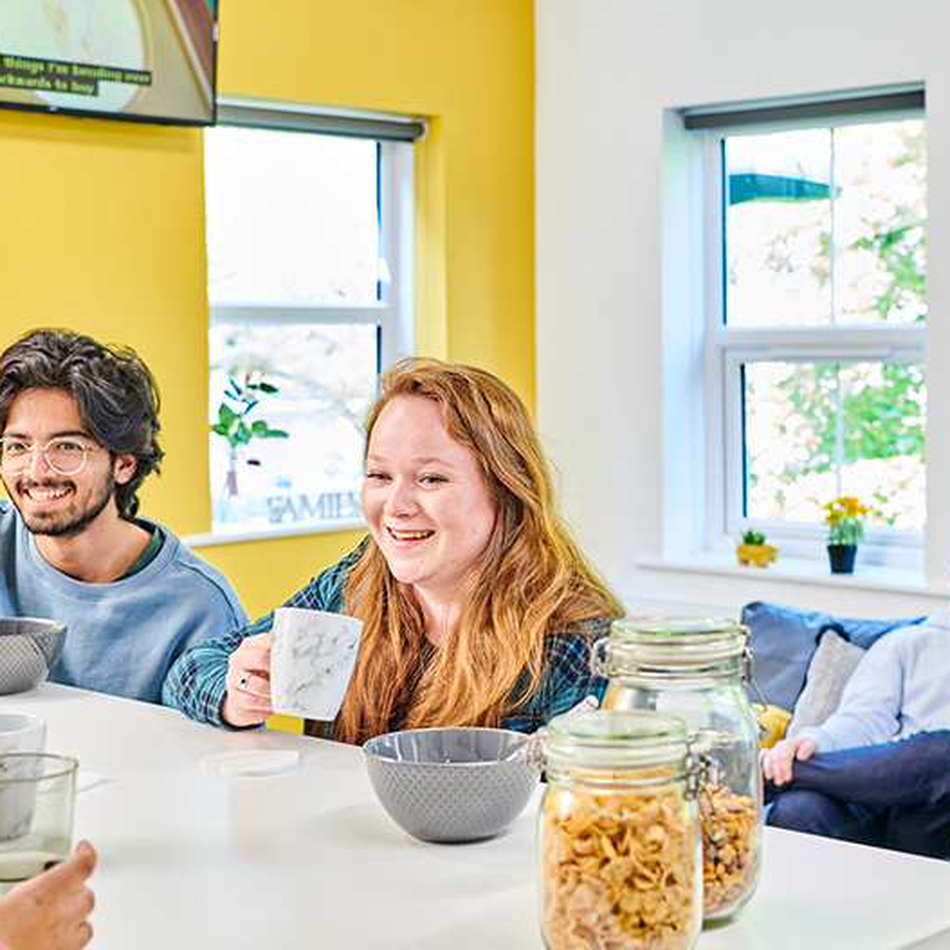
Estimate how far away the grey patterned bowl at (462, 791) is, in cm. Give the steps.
Edges: (369, 782), (540, 773)
Physical size ≈ 13.4 cm
Apparent size = √((540 − 369)² + (782 − 773)²) = 171 px
Focal length ≈ 1580 px
Depth = focal length × physical size ÷ apparent size = 1580 × 13.4 ÷ 171 = 123.8 cm
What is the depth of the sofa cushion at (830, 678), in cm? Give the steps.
Edges: (843, 637), (790, 740)
Physical size ≈ 26.3 cm
Apparent size = √((843 − 790)² + (740 − 637)²) = 116 px
Depth = focal length × physical size ÷ apparent size = 1580 × 26.3 ÷ 116 = 358.2 cm
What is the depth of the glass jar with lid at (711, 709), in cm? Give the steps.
Edges: (670, 618), (707, 926)
Physical size ≈ 21.3 cm
Apparent size = √((707 − 670)² + (926 − 618)²) = 310 px
Depth = focal length × physical size ÷ apparent size = 1580 × 21.3 ÷ 310 = 108.6 cm
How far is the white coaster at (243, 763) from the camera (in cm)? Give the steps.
Edges: (199, 763), (299, 761)
Physical size ≈ 9.6 cm
Apparent size = √((299 − 199)² + (763 − 761)²) = 100 px
Depth = focal length × physical size ÷ apparent size = 1580 × 9.6 ÷ 100 = 151.7 cm
